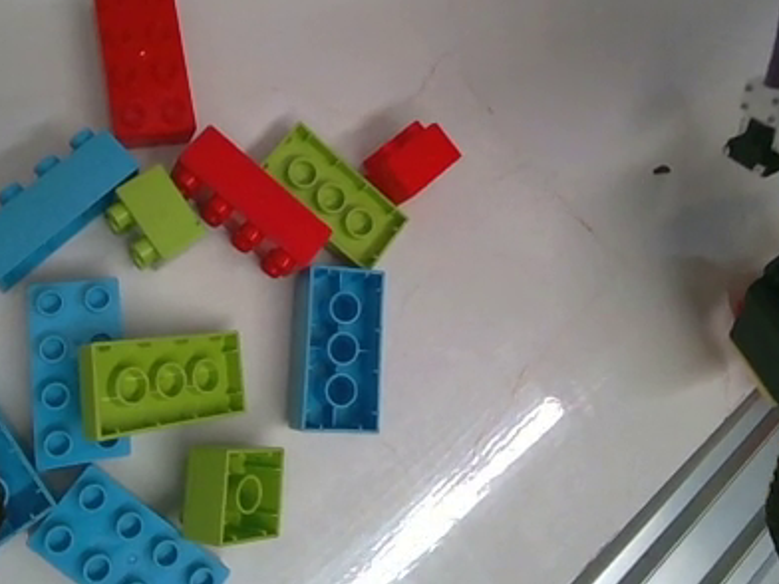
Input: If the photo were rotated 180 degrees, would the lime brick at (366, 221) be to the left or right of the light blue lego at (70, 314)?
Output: left
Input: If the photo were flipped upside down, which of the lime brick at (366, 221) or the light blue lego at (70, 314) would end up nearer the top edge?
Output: the light blue lego
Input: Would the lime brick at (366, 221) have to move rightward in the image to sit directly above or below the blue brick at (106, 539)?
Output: no
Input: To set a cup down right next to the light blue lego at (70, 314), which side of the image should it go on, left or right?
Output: left
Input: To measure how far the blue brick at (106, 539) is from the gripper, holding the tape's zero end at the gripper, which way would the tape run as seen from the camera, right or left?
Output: left
